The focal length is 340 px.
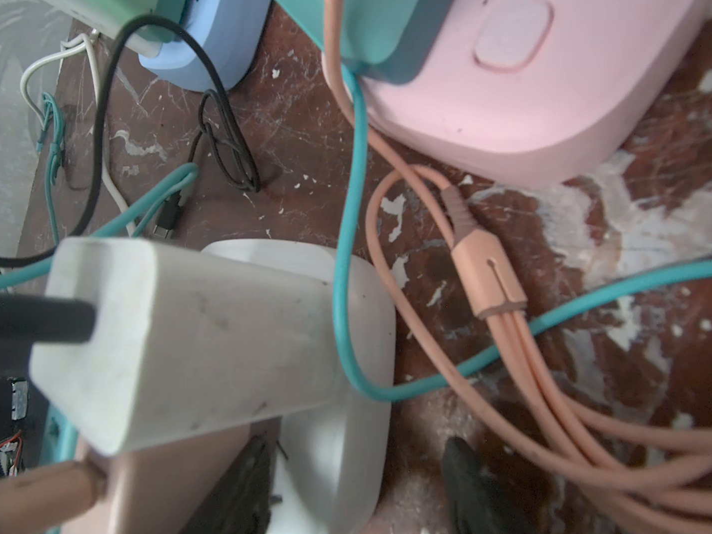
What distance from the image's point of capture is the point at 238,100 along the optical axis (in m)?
0.20

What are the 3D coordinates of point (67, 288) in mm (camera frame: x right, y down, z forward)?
(-58, 4, 68)

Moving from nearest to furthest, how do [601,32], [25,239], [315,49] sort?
1. [601,32]
2. [315,49]
3. [25,239]

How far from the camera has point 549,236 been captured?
0.10 metres

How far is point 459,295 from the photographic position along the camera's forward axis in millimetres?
112

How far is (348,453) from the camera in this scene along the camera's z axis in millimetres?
98

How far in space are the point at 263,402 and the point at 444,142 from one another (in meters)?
0.07

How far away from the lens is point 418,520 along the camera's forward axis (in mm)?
112

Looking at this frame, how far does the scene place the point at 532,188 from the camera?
0.10 m

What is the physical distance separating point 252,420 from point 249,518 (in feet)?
0.08

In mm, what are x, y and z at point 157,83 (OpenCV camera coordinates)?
(-159, -137, 265)

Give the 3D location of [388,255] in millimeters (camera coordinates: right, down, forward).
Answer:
(12, -4, 128)

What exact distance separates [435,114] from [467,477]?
8.3cm

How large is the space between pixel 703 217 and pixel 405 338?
84 mm

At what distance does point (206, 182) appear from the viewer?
207mm

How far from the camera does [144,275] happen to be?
0.171 feet

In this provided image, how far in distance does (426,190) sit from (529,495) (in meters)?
0.09

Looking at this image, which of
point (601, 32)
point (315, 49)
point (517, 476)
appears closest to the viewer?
point (601, 32)

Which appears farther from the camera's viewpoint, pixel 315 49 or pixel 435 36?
pixel 315 49

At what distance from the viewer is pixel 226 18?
169mm

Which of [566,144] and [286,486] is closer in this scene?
[566,144]

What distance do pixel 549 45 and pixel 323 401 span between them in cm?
9.8
